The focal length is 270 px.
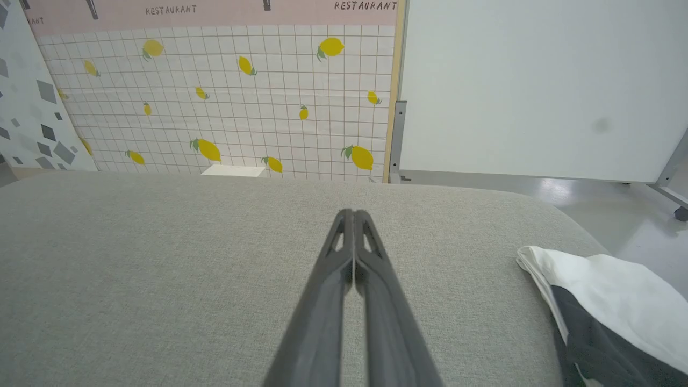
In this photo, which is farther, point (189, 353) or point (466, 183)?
point (466, 183)

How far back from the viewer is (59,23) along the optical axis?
83.8 centimetres

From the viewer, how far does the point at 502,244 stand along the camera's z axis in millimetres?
331

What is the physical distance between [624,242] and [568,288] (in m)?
1.012

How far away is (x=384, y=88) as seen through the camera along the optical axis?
84.1 cm

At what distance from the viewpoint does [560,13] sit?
2.673ft

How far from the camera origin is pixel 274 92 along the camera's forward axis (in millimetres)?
890

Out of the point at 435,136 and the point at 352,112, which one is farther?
the point at 435,136

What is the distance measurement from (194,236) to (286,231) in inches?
4.59

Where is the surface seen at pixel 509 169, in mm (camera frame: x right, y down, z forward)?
(694, -96, 1100)

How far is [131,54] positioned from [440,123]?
1.135m

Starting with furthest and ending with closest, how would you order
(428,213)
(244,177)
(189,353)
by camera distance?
(244,177)
(428,213)
(189,353)

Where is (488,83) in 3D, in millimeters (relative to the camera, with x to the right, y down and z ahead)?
(523, -396, 945)

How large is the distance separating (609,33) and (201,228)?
1298 mm

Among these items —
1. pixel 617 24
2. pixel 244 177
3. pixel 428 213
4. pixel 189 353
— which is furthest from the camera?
pixel 617 24

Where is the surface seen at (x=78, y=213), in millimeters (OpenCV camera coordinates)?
(-402, 32, 385)

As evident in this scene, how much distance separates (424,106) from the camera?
1.014 metres

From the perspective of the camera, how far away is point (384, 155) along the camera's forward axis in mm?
955

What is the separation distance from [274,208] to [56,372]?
26.4 centimetres

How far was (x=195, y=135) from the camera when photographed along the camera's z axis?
3.307 feet

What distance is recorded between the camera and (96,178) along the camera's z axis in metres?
0.497

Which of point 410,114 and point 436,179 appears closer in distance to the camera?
point 410,114

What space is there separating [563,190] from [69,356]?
1.569 m
